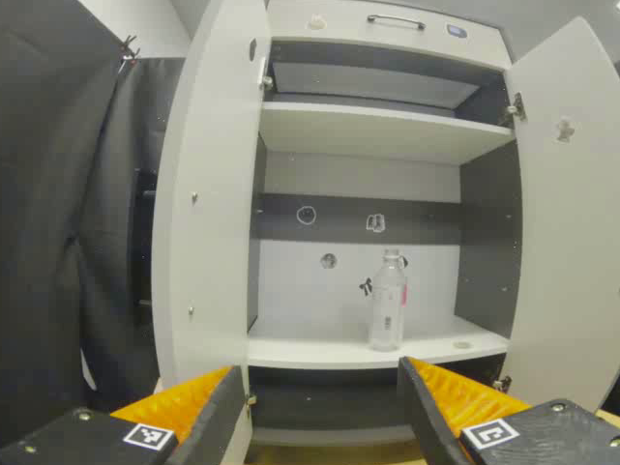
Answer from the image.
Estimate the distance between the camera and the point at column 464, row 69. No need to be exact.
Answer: 52 cm.
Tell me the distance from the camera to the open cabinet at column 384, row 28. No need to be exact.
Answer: 49 cm.
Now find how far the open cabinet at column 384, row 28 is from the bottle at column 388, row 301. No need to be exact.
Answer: 61 cm.
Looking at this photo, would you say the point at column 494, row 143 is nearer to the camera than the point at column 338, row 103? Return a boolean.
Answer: True
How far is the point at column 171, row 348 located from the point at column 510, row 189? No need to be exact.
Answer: 63 cm.
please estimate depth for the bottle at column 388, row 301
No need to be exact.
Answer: 51 cm.
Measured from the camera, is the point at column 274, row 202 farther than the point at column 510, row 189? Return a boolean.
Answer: True
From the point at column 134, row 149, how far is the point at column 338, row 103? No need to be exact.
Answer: 77 cm.
